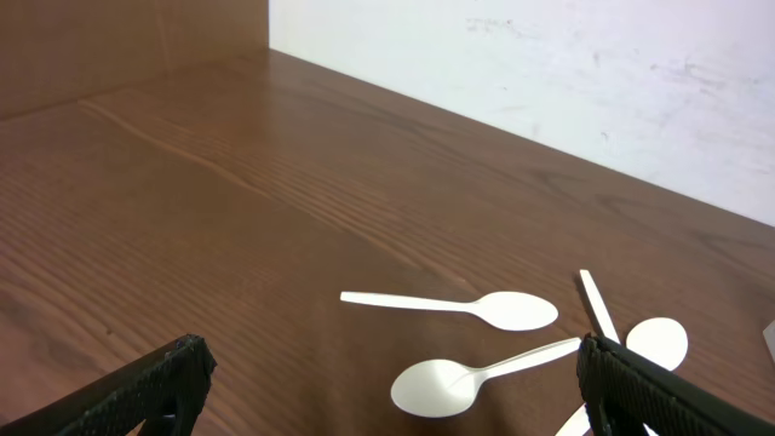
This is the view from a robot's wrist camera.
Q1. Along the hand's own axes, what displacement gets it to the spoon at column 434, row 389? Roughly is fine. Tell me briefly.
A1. Move 3 centimeters right, 13 centimeters down and 10 centimeters forward.

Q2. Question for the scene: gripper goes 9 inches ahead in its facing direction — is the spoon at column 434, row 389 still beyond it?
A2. No.

